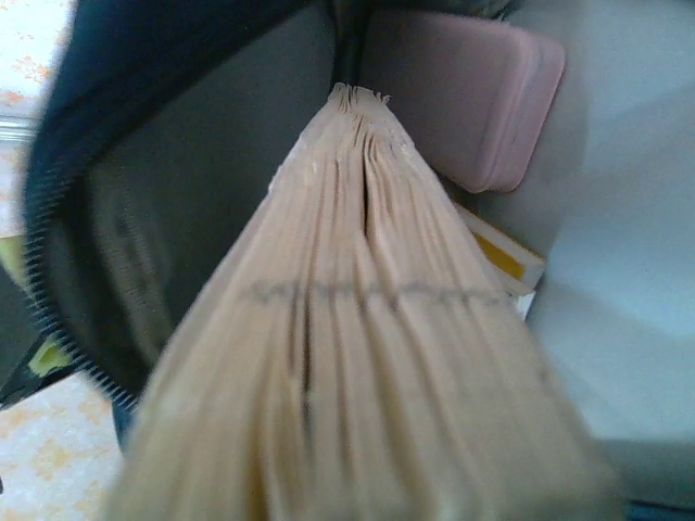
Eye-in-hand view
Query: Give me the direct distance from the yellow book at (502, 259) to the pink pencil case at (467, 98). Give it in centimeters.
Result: 8.5 centimetres
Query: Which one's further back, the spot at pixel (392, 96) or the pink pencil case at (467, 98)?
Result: the spot at pixel (392, 96)
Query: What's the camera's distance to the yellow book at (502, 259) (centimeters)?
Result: 22.1 centimetres
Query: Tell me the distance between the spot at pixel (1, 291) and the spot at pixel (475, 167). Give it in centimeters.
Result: 20.6 centimetres
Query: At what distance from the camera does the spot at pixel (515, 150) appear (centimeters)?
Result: 21.0 centimetres
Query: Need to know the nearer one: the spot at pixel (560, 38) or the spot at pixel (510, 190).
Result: the spot at pixel (560, 38)
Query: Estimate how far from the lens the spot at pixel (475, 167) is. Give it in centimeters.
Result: 21.5 centimetres
